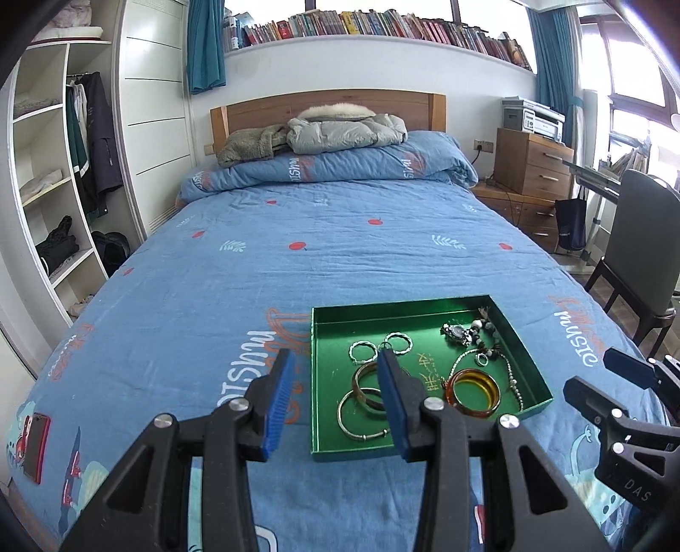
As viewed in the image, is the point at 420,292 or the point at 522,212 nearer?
the point at 420,292

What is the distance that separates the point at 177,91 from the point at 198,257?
61.84 inches

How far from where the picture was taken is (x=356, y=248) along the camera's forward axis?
2.008 feet

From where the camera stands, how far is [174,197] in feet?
4.58

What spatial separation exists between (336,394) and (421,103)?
1748 mm

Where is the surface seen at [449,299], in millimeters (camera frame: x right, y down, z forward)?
(181, 22, 391)

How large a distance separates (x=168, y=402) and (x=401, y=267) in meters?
0.50

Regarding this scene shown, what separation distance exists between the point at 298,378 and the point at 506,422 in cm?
28.8

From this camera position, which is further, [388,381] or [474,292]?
[474,292]

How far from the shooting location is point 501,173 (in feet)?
4.88

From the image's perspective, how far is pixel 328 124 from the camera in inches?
43.74

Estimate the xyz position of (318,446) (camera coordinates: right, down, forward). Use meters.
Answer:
(-0.019, 0.174, 0.243)

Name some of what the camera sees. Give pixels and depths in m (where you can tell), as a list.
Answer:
- green tray (317, 457): 0.219 m
- red phone (36, 446)
- dark chair (642, 255)
- blue bed cover (213, 272): 0.554 m

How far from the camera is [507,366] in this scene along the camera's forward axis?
30.5 centimetres

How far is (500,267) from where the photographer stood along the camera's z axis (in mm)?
529

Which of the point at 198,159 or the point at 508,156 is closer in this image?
the point at 508,156

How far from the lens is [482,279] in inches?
19.33

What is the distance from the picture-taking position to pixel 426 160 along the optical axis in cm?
113.4
